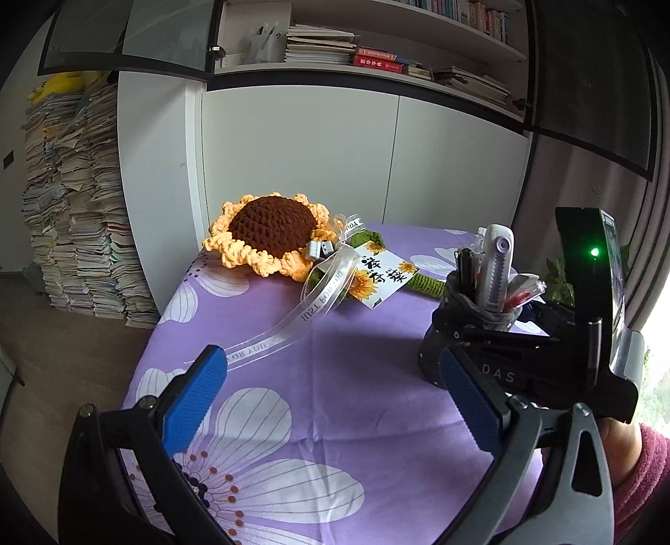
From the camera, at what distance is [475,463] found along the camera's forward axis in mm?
147

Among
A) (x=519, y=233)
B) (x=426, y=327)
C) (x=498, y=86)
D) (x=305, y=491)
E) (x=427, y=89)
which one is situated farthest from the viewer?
(x=519, y=233)

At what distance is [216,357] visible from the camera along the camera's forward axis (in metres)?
0.100

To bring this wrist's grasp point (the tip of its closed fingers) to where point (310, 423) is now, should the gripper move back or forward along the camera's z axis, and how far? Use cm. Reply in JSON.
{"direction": "forward", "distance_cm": 5.1}

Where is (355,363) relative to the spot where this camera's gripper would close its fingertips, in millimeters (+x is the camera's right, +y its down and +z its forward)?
(19, 52, 109)

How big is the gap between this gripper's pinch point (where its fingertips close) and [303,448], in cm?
10.6

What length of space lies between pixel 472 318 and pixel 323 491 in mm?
168

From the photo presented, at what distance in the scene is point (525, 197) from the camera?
0.767 m

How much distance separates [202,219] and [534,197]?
3.746 ft

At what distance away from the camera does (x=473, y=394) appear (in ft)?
0.250

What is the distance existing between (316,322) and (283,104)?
55.1 cm

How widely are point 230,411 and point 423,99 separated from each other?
0.794 m

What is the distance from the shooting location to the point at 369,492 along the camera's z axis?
0.134 m

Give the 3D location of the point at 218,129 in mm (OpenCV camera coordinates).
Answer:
(-307, -375, 542)

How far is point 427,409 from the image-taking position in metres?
0.196

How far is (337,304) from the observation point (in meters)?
0.288

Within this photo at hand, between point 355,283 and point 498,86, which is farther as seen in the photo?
point 498,86

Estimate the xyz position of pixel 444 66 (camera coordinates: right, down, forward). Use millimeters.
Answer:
(429, -823, 705)

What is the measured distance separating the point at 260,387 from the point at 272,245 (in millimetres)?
187

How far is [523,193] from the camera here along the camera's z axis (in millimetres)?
768

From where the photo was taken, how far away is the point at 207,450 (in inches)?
5.72

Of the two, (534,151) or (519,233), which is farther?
(519,233)

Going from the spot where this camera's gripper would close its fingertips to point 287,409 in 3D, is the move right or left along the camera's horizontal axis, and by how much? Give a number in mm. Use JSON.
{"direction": "left", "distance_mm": 41}

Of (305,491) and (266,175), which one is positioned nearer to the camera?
(305,491)

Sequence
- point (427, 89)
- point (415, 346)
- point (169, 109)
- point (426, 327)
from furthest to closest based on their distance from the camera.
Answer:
point (427, 89) → point (169, 109) → point (426, 327) → point (415, 346)

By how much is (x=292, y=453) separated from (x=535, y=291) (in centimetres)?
21.9

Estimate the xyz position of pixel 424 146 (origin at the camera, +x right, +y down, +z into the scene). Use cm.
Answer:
(25.1, -36.3, 63.8)
